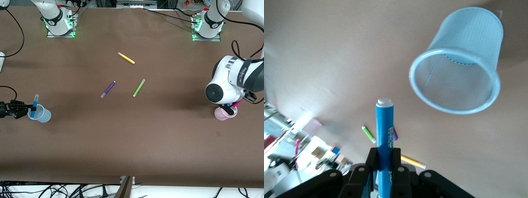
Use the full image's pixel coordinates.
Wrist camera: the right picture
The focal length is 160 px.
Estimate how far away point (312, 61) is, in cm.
46.2
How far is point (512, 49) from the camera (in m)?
0.199
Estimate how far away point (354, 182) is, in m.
0.101
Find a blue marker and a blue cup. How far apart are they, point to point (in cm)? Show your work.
Blue marker: pixel (385, 132), depth ≈ 13.5 cm
Blue cup: pixel (458, 69), depth ≈ 23.3 cm
Offset across the image ≈ 12.2 cm
Depth offset = 23.3 - 13.5 = 9.8 cm
Distance = √(offset across the image² + depth offset²) = √(12.2² + 9.8²) = 15.6 cm
